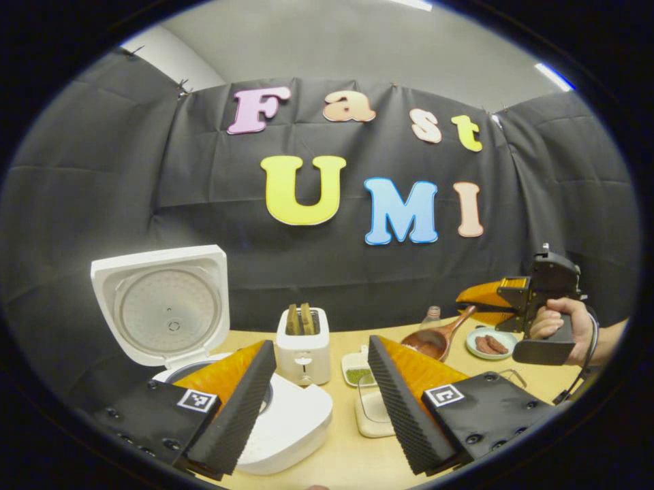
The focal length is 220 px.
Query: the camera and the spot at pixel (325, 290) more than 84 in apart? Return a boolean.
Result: false
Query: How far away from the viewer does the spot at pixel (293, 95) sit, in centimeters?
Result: about 83.3 cm
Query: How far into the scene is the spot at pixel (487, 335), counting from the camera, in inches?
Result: about 22.8 in
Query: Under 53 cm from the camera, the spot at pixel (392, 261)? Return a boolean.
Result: false
